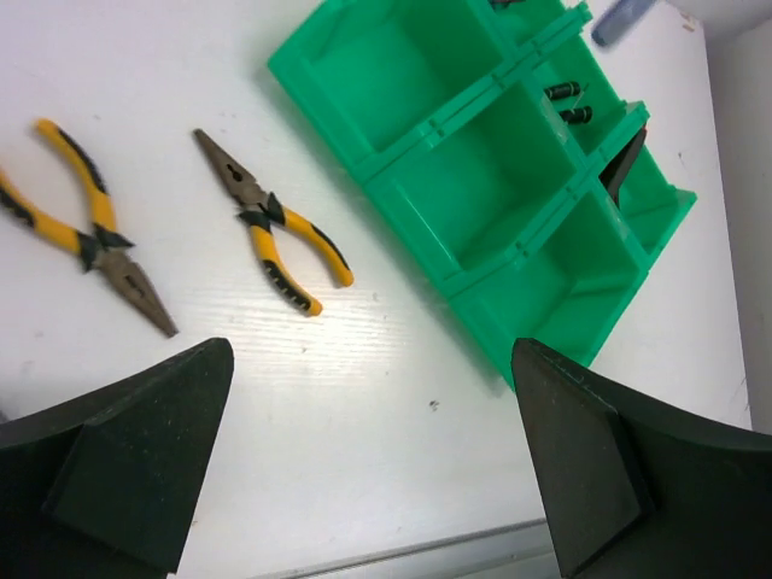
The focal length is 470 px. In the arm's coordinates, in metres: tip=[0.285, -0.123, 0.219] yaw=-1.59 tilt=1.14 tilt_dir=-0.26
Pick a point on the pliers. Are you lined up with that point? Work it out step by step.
Pliers: at (100, 250)
Where the gripper would land if it went straight down: (238, 371)
Error right in the picture: about -0.094 m
Error up in the picture: about 0.075 m
Picture right, in the arm's axes = (cos(yaw), sin(yaw)) = (cos(-1.59), sin(-1.59)) = (-0.019, -1.000)
Picture up, in the arm's axes = (-sin(yaw), cos(yaw)) = (1.000, -0.019)
Move = error right * picture right + error up * picture up = -0.094 * (-0.019, -1.000) + 0.075 * (1.000, -0.019) = (0.077, 0.093) m
New position = tip + move = (0.285, -0.123) + (0.077, 0.093) = (0.362, -0.030) m
Length of the move = sqrt(0.077^2 + 0.093^2) = 0.121 m
Lined up (within 0.02 m)? 0.121 >= 0.02, so no
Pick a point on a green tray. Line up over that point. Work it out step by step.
Green tray: at (422, 93)
Where the gripper would land if it went straight down: (238, 371)
Error right in the picture: about 0.158 m
Error up in the picture: about 0.272 m
Picture right, in the arm's axes = (cos(yaw), sin(yaw)) = (cos(-1.59), sin(-1.59)) = (-0.019, -1.000)
Picture up, in the arm's axes = (-sin(yaw), cos(yaw)) = (1.000, -0.019)
Move = error right * picture right + error up * picture up = 0.158 * (-0.019, -1.000) + 0.272 * (1.000, -0.019) = (0.269, -0.163) m
New position = tip + move = (0.285, -0.123) + (0.269, -0.163) = (0.554, -0.286) m
Length of the move = sqrt(0.269^2 + (-0.163)^2) = 0.315 m
Already lined up (within 0.02 m)? 0.315 >= 0.02, so no
